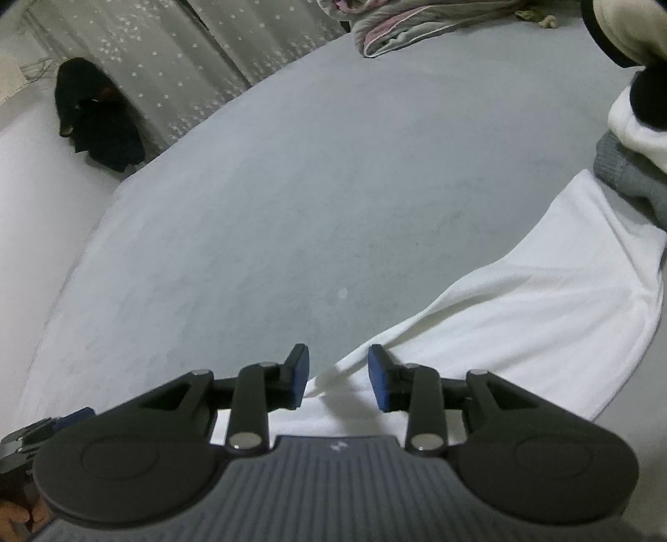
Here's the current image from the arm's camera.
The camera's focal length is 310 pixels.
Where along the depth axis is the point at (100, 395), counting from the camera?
31.0 cm.
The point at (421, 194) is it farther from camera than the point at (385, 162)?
No.
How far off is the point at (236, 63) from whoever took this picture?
168.5 cm.
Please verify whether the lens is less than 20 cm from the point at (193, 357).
No.
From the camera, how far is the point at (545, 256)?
15.0 cm.
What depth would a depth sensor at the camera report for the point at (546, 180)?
17.6 cm.
